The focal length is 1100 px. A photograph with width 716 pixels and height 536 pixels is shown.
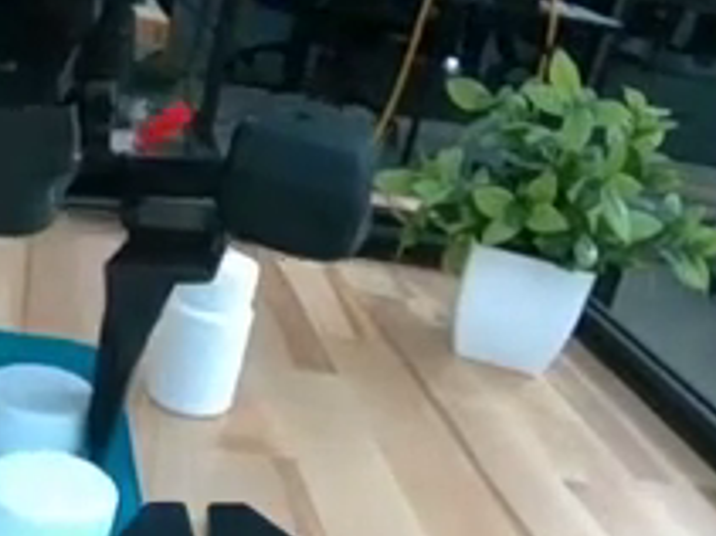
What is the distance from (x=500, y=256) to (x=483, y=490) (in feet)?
0.499

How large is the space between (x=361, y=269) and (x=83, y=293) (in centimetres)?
21.5

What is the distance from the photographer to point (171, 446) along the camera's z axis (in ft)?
1.511

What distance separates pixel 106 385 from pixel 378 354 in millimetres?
314

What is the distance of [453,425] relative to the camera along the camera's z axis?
55.5cm

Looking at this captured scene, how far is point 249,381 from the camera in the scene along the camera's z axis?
54.0 centimetres

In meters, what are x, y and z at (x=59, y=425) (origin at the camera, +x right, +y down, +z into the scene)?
(-0.086, 0.045, 0.310)

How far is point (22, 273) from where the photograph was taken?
0.600 m

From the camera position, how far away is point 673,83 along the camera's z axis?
428.7 centimetres

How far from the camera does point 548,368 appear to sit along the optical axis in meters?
0.665

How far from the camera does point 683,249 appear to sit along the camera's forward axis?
62.1 cm

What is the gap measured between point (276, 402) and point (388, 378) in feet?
0.270

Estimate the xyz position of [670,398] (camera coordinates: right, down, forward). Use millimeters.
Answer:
(163, 72, 639)

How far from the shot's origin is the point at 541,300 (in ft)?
2.034

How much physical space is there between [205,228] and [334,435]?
0.228 m

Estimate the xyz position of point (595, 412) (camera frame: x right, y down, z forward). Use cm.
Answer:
(12.2, 7.8, 62.2)

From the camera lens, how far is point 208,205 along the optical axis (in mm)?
302

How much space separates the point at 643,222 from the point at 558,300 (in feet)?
0.188
